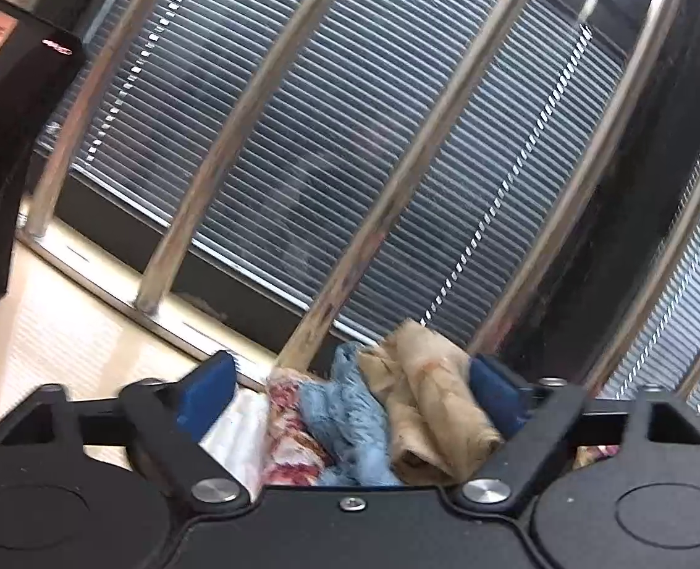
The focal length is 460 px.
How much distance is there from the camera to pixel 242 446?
0.573 feet

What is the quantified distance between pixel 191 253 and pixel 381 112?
0.233 m

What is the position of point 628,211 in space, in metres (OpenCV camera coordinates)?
(0.297, -0.072, 0.422)

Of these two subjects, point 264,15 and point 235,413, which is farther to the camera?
point 264,15

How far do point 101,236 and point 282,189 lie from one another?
191 mm

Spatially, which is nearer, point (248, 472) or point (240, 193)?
point (248, 472)

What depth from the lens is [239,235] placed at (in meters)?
0.449

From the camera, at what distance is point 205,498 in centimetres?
5.9

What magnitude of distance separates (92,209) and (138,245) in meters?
0.063

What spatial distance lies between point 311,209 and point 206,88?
0.542ft

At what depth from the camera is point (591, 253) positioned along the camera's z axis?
0.447 metres

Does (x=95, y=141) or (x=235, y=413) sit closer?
(x=235, y=413)

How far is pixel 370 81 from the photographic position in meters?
0.425

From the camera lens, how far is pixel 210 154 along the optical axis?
1.108 feet

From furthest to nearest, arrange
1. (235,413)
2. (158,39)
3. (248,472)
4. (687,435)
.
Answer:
1. (158,39)
2. (235,413)
3. (248,472)
4. (687,435)

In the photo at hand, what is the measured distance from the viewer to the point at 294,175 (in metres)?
0.442

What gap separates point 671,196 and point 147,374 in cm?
50.8

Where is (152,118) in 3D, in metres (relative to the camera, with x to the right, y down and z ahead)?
(-0.202, -0.165, 0.415)

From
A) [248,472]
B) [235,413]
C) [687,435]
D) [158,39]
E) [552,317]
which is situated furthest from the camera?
[552,317]

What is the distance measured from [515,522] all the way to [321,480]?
9.6cm

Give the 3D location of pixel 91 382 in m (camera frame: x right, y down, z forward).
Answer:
(-0.162, 0.065, 0.253)

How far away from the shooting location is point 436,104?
33.6cm

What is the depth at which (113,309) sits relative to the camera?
343mm
